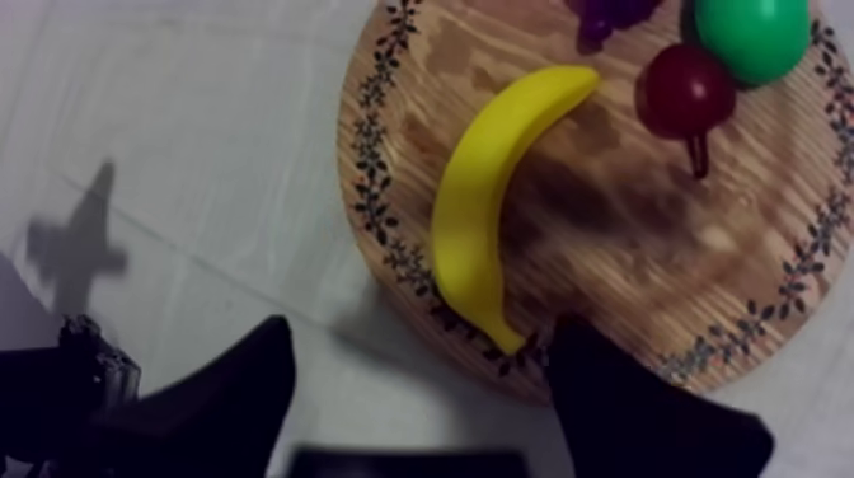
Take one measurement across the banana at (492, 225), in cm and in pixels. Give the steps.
Real size ≈ 12.5 cm
Edge pixels: (465, 320), (537, 70)
Apparent size = √((537 - 465)² + (320 - 70)²) = 260 px
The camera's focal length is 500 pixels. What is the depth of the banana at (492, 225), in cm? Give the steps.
Distance = focal length × real size / apparent size = 500 × 12.5 / 260 = 24.0 cm
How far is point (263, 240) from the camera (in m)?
0.295
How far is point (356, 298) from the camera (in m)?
0.275
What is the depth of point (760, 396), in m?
0.213
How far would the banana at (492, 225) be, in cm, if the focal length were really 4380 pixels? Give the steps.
Distance = focal length × real size / apparent size = 4380 × 12.5 / 260 = 210.6 cm
